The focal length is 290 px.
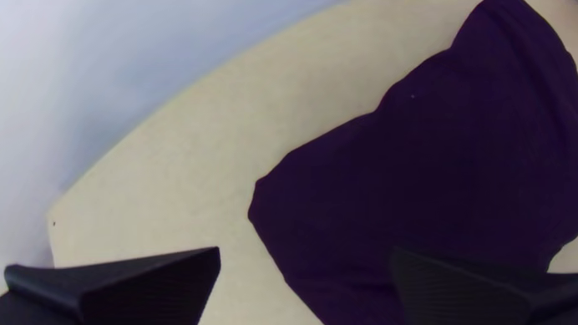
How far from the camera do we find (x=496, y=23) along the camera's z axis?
0.233 m

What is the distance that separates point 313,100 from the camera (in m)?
0.270

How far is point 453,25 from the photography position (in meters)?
0.259

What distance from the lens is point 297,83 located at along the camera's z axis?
11.03 inches

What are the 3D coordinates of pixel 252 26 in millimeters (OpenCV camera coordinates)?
(-52, -189, 367)

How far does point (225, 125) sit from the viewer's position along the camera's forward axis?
28.7 cm

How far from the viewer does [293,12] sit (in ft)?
1.231

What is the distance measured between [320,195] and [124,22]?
0.295 meters

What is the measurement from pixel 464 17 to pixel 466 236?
248 millimetres

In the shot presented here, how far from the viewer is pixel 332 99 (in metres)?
0.265

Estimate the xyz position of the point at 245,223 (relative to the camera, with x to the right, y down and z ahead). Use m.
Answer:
(-0.038, 0.054, 0.250)

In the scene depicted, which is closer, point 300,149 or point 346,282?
point 346,282

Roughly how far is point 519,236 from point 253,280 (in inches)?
9.01

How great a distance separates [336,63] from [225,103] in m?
0.122

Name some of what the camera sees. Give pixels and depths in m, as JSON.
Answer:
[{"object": "dark cloth", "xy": [442, 169], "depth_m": 0.210}]

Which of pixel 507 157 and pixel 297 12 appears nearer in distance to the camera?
pixel 507 157

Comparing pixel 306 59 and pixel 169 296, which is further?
pixel 306 59

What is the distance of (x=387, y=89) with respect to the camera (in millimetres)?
254
